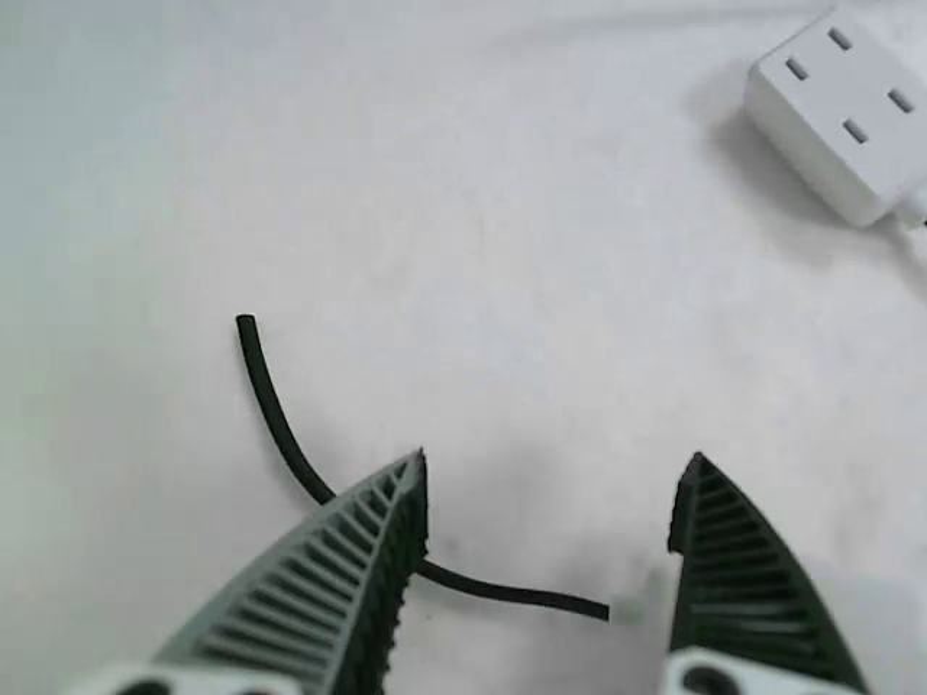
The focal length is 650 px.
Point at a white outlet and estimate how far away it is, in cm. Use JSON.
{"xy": [848, 109], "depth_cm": 16.2}
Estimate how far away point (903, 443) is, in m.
0.156
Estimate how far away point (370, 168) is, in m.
0.202
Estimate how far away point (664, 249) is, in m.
0.180
